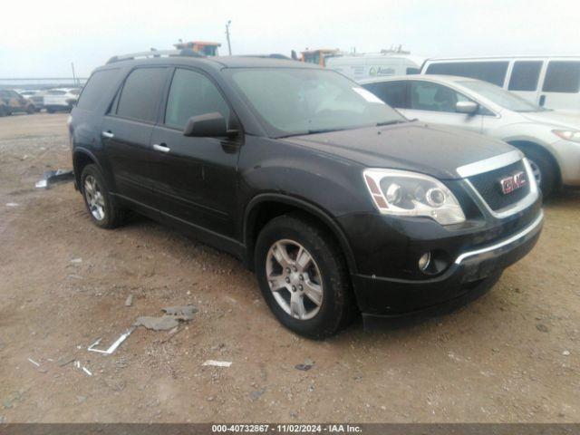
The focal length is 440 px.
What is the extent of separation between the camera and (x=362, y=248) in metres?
2.36

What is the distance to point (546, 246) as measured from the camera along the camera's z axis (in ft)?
13.7

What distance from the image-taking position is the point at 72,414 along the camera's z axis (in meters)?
2.30

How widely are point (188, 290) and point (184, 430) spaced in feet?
4.88

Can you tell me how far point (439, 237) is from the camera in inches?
89.0

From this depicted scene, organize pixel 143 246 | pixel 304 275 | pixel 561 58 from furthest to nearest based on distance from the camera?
pixel 561 58, pixel 143 246, pixel 304 275

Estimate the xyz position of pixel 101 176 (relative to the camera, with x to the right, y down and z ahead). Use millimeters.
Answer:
(-1964, -431, 4609)

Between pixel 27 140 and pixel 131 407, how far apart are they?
1181 cm

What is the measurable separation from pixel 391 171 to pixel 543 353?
148 cm

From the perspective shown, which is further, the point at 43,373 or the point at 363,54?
the point at 363,54

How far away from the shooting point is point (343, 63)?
14.3 m

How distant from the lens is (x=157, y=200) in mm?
3867

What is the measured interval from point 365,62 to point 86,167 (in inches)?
421

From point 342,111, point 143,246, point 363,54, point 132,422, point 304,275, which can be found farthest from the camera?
point 363,54

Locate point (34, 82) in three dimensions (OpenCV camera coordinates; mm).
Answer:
(-21690, -11519, 37531)

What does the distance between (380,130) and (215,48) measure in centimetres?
1854

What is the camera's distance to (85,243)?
182 inches

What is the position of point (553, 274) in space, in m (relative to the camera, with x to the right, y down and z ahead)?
(2.16, 0.47, 3.63)

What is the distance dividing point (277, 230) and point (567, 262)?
108 inches

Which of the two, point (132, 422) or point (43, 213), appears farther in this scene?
point (43, 213)

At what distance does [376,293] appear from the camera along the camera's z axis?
7.89ft

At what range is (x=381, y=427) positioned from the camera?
2.19m

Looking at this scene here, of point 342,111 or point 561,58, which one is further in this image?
point 561,58
